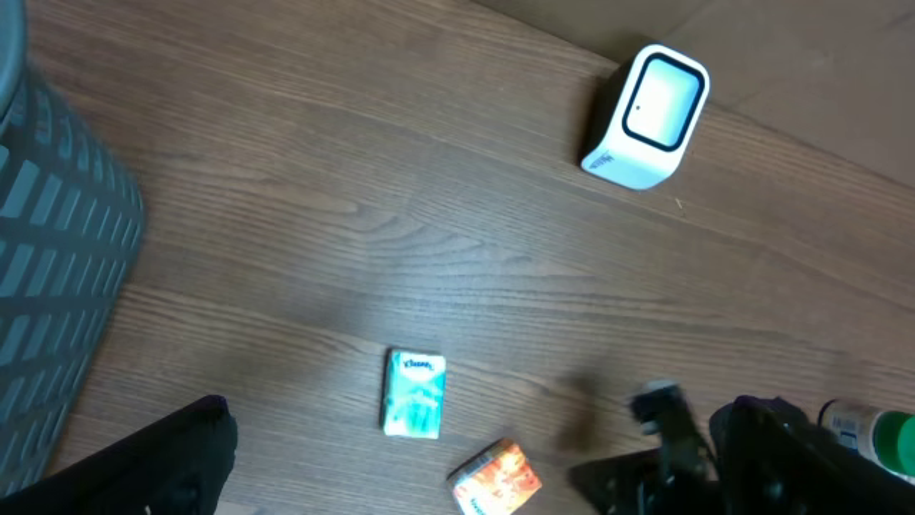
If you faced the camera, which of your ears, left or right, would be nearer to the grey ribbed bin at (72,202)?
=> right
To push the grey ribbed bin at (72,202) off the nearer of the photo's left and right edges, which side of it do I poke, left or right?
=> right
